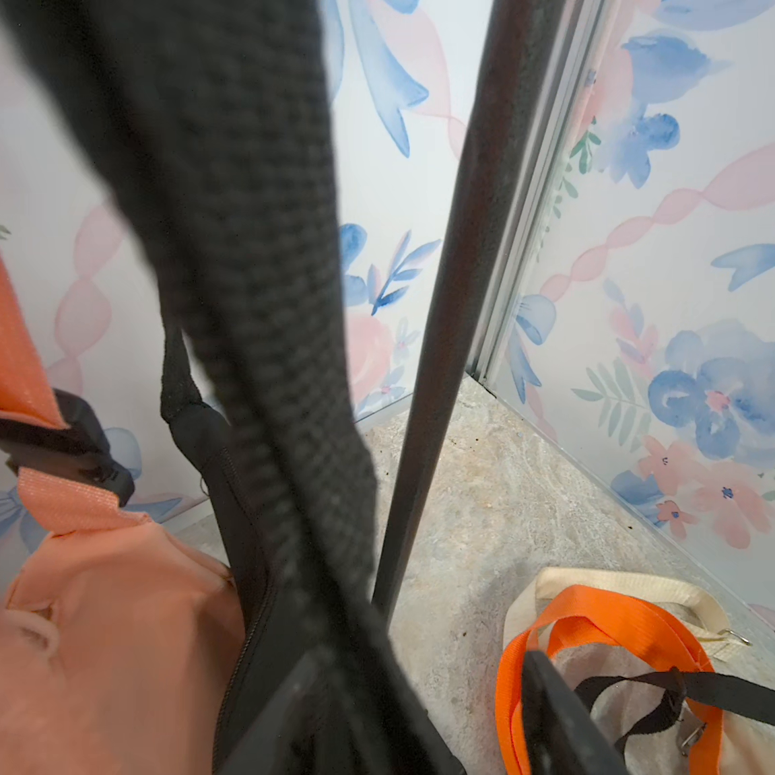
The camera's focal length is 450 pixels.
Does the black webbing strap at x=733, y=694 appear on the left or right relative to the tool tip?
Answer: right
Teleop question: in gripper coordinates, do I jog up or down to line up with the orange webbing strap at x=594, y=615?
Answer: down
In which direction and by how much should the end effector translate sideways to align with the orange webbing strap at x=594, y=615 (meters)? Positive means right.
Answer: +0.132
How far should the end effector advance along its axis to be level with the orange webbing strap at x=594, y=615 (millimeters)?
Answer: 186
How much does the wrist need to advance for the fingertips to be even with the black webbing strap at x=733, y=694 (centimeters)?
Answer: 14.2
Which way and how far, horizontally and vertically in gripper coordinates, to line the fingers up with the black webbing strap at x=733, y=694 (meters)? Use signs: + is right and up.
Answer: [+0.222, -0.230]
